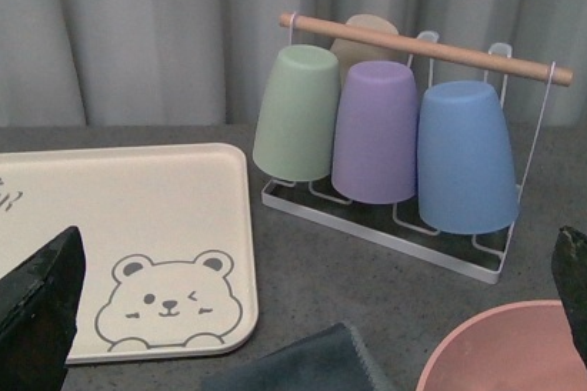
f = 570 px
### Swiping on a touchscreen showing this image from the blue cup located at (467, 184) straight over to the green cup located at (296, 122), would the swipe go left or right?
Left.

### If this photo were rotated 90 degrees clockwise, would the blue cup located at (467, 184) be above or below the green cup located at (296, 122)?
Below.

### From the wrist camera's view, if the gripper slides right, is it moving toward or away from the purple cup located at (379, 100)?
Toward.

